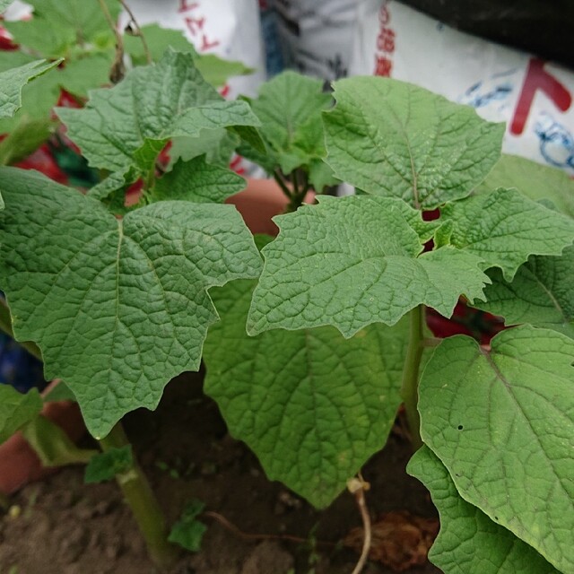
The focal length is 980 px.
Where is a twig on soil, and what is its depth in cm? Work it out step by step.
Location: (257, 537)
Opposite edges: (202, 514), (336, 544)
Span in the image = √((336 − 202)² + (544 − 514)²) = 137 px
Actual span ≈ 7.0 cm
Distance = focal length × actual span ÷ span in the image = 980 × 7.0 ÷ 137 = 50.1 cm
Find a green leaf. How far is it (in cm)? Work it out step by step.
Location: (355, 269)
Opposite edges: (262, 274), (481, 260)
Span in the image = √((481 − 262)² + (274 − 260)²) = 219 px
Actual span ≈ 8.0 cm
Distance = focal length × actual span ÷ span in the image = 980 × 8.0 ÷ 219 = 35.8 cm
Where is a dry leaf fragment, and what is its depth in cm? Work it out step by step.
Location: (397, 539)
Opposite edges: (343, 543), (435, 536)
Span in the image = √((435 − 343)² + (543 − 536)²) = 92 px
Actual span ≈ 4.4 cm
Distance = focal length × actual span ÷ span in the image = 980 × 4.4 ÷ 92 = 46.9 cm
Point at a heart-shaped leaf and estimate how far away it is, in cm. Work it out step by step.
Location: (407, 142)
Opposite edges: (325, 118), (493, 163)
Span in the image = √((493 − 325)² + (163 − 118)²) = 174 px
Actual span ≈ 7.6 cm
Distance = focal length × actual span ÷ span in the image = 980 × 7.6 ÷ 174 = 42.8 cm
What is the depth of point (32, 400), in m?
0.41
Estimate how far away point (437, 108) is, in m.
0.43
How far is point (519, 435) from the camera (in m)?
0.36
